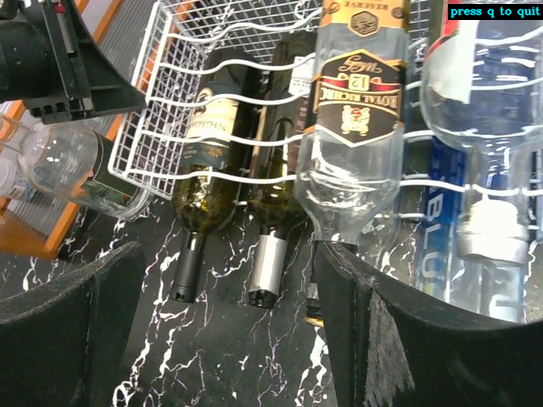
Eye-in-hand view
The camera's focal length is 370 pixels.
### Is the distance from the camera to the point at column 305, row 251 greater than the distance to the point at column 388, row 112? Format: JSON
{"result": true}

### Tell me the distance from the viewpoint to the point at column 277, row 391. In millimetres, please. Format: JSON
{"result_mm": 375}

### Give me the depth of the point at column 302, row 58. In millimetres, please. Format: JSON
{"result_mm": 393}

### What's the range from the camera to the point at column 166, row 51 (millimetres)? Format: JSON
{"result_mm": 411}

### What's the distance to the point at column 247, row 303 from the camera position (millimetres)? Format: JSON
{"result_mm": 415}

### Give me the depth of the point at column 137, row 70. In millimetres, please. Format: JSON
{"result_mm": 394}

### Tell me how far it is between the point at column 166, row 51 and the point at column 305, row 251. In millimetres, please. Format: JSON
{"result_mm": 274}

